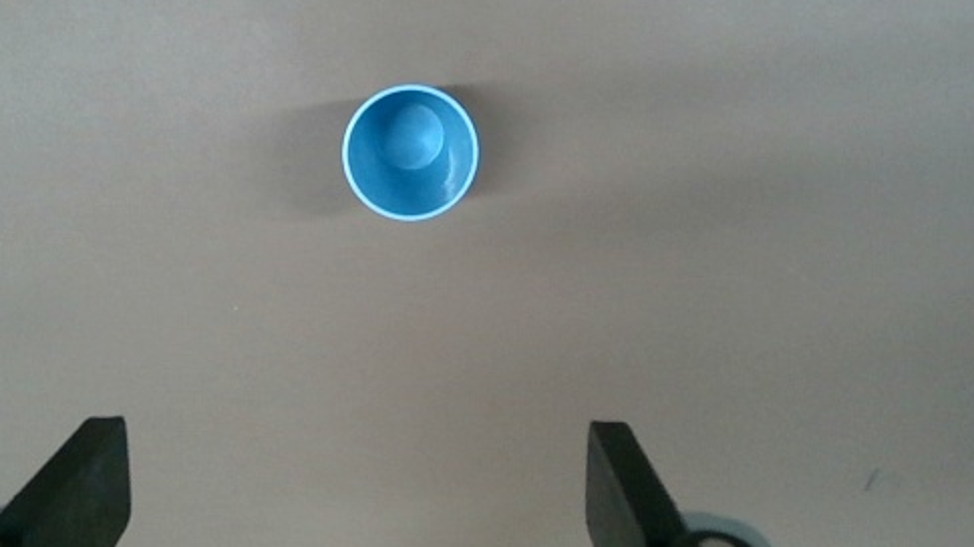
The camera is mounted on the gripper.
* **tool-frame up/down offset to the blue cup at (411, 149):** Up by 4.5 centimetres
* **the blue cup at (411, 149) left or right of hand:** Right
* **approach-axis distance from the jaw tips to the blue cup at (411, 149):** 38.4 centimetres
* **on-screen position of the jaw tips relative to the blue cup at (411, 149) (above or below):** Below
